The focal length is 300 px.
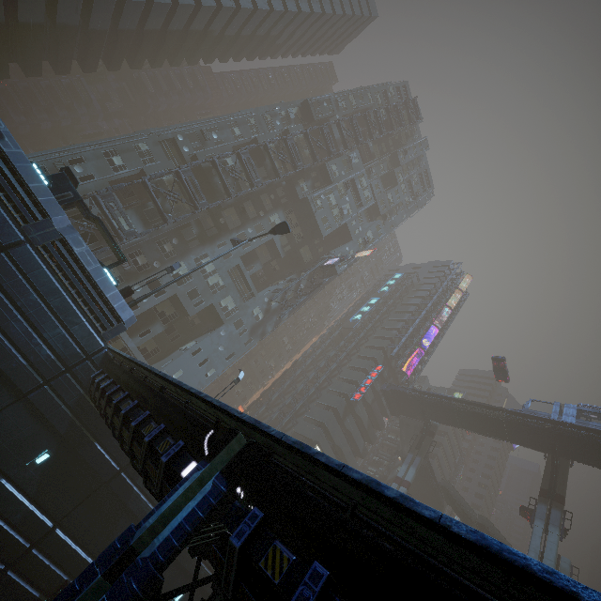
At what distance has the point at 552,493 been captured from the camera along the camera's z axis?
110 ft

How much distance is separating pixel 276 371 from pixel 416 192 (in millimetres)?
52008

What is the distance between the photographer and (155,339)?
1369 inches

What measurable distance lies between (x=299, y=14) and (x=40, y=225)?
170 feet

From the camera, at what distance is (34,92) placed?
46.5m

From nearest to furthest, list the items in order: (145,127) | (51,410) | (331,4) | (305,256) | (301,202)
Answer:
(51,410), (301,202), (305,256), (331,4), (145,127)

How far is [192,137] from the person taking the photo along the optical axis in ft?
110

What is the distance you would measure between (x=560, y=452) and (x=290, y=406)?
115 feet

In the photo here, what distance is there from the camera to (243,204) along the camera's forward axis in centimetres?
3784

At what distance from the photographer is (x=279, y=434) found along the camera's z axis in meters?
4.92

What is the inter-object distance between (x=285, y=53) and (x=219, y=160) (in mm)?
38451

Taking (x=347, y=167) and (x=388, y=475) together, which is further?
(x=388, y=475)

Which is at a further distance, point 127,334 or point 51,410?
point 127,334

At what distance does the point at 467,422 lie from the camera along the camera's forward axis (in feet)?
139

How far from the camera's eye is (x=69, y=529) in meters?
14.7

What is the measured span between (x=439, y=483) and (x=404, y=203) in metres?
53.4

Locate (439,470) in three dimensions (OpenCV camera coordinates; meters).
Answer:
(29.27, 36.02, 63.50)

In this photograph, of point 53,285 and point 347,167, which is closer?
point 53,285

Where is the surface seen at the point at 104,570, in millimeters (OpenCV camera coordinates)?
(-3171, 4373, 4867)

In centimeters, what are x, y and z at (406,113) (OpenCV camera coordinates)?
(2156, -3822, 6131)

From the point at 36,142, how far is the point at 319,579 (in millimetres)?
68866

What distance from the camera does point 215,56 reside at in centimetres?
4631

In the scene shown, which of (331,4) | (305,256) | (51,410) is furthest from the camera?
(331,4)
